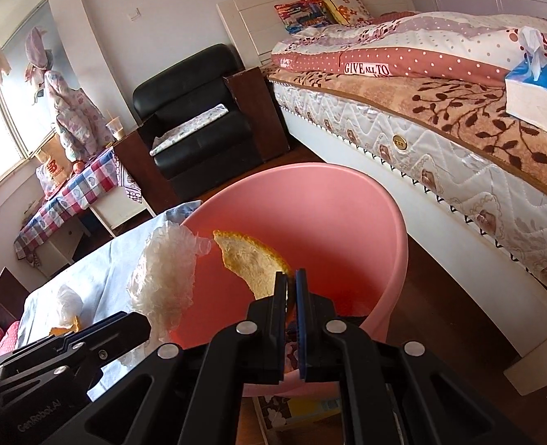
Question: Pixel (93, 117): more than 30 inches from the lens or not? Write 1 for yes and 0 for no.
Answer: 1

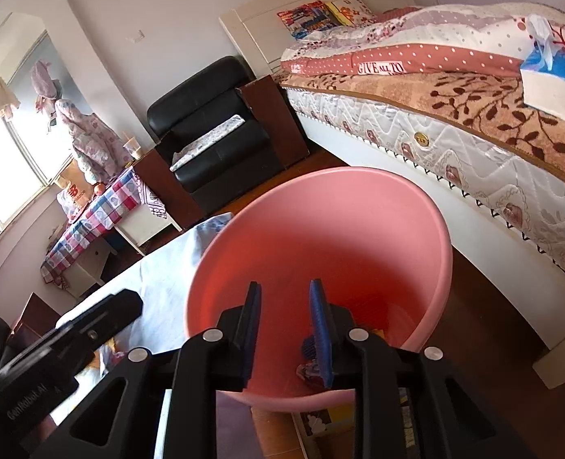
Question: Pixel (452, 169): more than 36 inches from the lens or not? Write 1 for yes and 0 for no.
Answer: 0

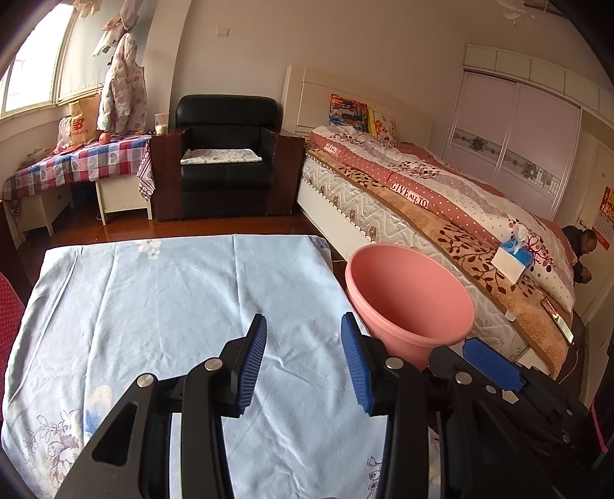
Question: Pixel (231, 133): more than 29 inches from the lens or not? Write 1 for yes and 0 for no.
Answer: 1

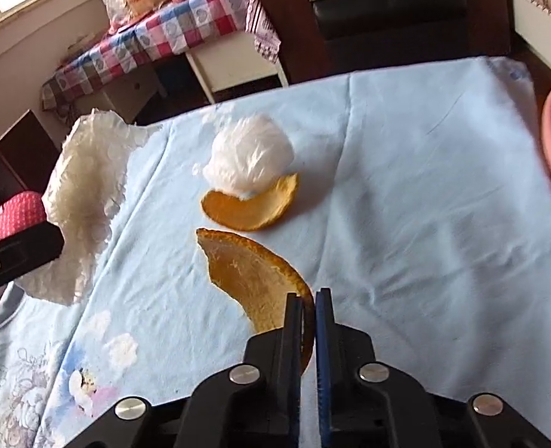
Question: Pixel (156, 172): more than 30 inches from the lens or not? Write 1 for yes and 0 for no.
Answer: 0

